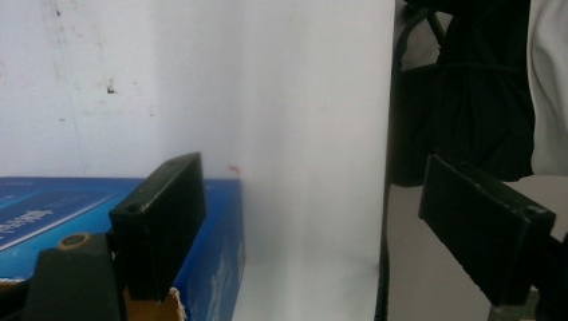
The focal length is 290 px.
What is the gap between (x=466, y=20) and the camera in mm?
364

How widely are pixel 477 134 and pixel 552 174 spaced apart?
12.0cm

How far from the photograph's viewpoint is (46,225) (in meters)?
0.181

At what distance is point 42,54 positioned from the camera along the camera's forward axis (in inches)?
10.32

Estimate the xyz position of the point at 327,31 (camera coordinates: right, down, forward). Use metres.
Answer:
(0.038, -0.113, 0.252)

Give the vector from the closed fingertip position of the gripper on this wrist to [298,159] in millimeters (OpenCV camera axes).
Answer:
(4, -8, 166)

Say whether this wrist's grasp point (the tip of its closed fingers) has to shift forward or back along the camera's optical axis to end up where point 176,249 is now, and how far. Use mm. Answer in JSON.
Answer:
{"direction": "back", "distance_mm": 27}

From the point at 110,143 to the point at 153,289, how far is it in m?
0.250

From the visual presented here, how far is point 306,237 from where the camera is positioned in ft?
0.979

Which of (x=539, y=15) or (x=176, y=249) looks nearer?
(x=176, y=249)

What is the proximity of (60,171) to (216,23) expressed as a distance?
213 mm

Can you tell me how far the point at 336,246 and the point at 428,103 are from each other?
219 mm

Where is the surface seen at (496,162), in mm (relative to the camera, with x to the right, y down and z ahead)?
(261, 2, 355)

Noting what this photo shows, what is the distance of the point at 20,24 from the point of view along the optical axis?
0.842ft

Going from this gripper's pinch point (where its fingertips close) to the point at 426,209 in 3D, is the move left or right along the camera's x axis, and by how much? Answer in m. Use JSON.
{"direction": "right", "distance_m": 0.041}

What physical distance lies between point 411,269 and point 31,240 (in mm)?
1163

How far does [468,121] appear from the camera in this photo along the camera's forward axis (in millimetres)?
356

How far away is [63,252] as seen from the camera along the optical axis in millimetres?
62

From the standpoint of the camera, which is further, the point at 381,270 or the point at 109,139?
the point at 381,270

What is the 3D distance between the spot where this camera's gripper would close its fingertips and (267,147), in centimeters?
16.7

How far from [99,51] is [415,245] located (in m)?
1.101

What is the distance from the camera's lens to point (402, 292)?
1103 millimetres

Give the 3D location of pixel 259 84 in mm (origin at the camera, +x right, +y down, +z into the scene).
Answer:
(-23, -69, 264)

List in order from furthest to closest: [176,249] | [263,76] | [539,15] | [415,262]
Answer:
[415,262], [539,15], [263,76], [176,249]

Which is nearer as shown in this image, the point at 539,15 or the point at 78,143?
the point at 78,143

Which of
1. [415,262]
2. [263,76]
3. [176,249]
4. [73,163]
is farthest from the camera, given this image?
[415,262]

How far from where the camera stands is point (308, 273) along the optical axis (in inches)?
12.12
